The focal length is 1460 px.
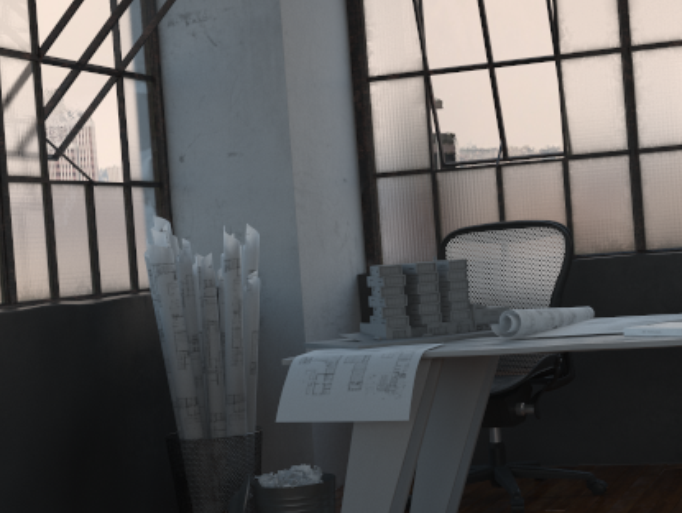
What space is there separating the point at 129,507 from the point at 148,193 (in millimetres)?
1469

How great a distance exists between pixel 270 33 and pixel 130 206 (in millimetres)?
921

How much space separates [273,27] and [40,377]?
1994 millimetres

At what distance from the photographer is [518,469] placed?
18.6 feet

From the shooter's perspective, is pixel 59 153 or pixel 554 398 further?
pixel 554 398

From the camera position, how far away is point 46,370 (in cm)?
480

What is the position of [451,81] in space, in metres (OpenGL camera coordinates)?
(0.51, 0.80, -6.69)

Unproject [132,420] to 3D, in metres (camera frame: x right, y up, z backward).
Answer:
(-0.76, -0.60, -5.31)

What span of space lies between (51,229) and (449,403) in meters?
1.59

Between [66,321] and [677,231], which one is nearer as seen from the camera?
[66,321]

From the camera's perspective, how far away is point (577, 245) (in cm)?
649

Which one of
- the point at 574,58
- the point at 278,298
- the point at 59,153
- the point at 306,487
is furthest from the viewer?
the point at 574,58

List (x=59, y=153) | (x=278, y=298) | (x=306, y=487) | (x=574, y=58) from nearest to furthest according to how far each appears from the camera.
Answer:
(x=306, y=487) < (x=59, y=153) < (x=278, y=298) < (x=574, y=58)

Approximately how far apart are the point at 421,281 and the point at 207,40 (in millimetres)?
1870

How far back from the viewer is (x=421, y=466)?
5.14 meters

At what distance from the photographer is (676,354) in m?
6.19

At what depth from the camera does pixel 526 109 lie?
6.63 metres

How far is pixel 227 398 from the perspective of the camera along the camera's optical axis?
5136 mm

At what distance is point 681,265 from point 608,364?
0.53 m

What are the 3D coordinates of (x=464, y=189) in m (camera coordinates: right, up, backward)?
(0.56, 0.30, -6.66)

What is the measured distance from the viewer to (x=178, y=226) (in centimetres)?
623

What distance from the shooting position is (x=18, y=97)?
5239mm

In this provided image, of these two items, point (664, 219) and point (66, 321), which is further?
point (664, 219)
